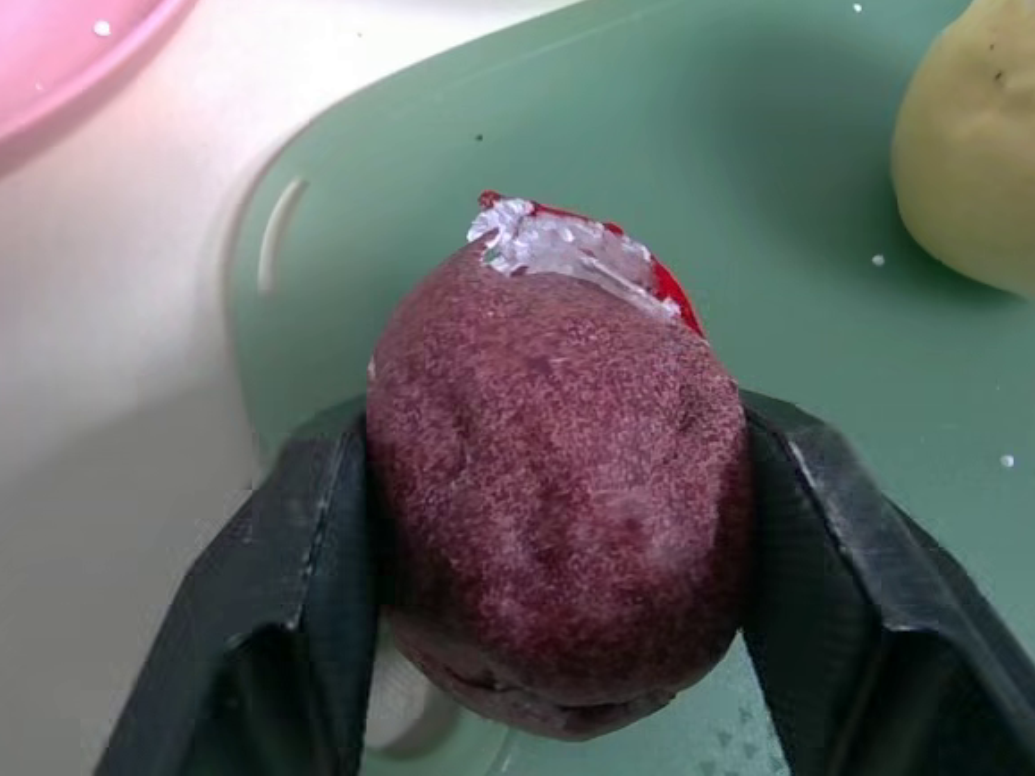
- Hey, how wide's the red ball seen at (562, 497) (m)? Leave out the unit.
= 0.041
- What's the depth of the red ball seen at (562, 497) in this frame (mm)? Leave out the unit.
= 69
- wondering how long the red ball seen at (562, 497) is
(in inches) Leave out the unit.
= 2.6
